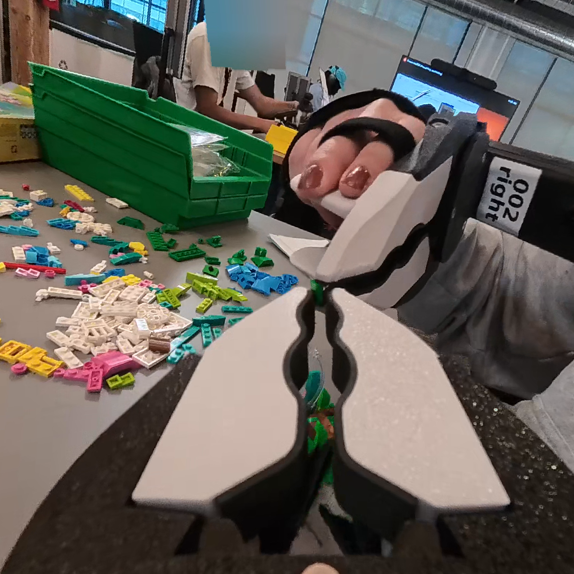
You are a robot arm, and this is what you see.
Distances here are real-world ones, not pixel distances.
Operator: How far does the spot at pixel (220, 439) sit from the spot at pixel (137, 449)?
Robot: Close to 15 mm.
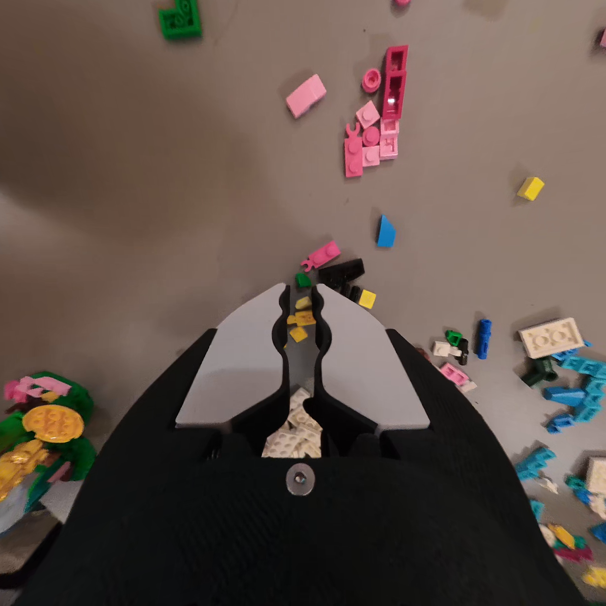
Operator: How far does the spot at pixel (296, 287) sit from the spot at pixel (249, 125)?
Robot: Close to 84 mm.
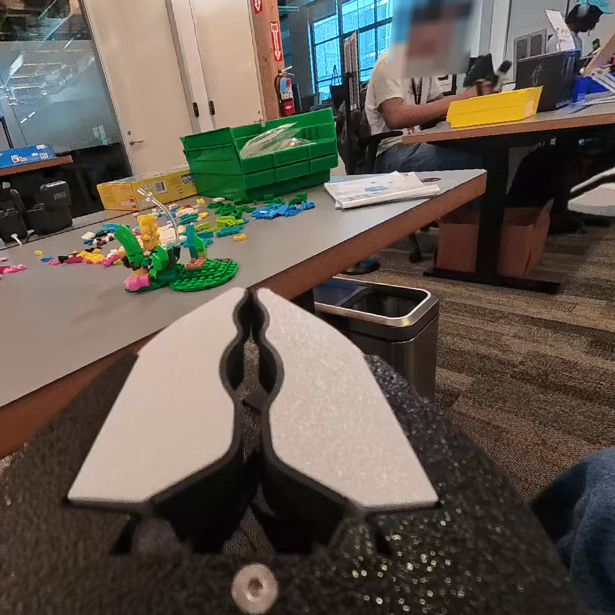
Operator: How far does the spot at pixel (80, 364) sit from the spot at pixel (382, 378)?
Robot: Close to 218 mm.
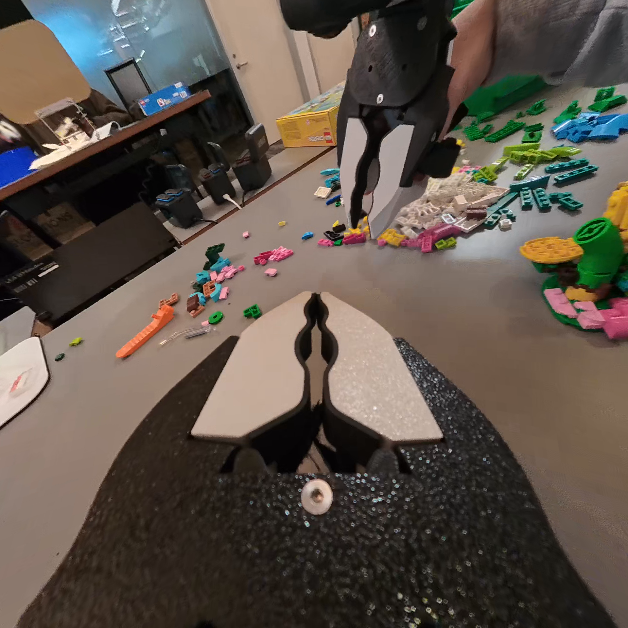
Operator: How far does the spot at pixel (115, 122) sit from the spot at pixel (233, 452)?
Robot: Close to 2042 mm.
